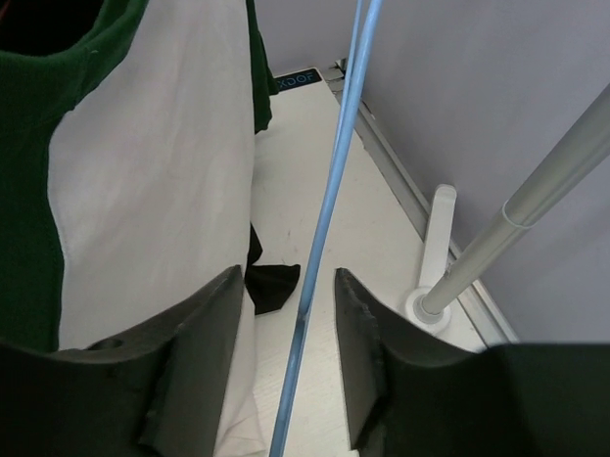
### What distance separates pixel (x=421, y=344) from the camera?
Estimated at 78 mm.

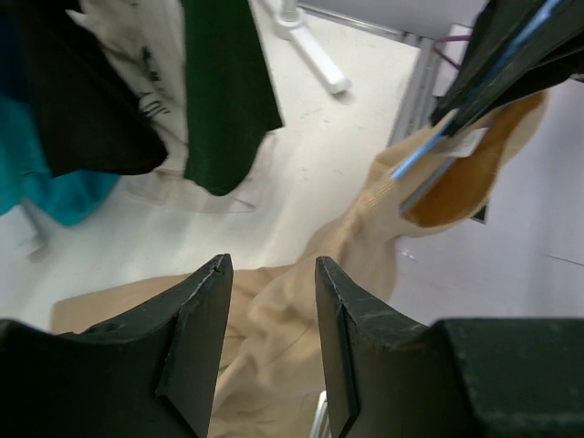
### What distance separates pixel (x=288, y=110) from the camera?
Estimated at 588 mm.

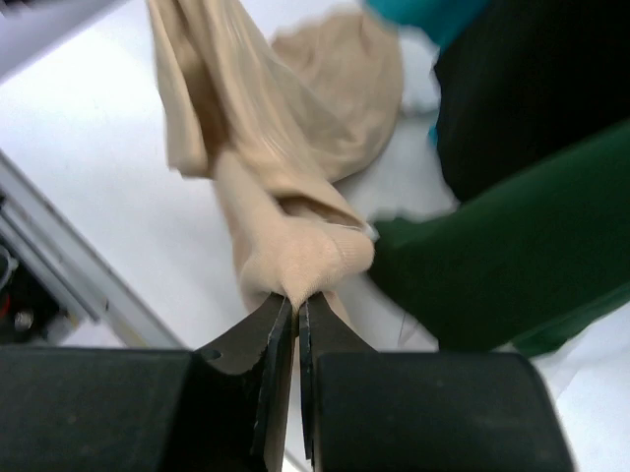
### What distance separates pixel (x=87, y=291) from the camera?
Estimated at 437 mm.

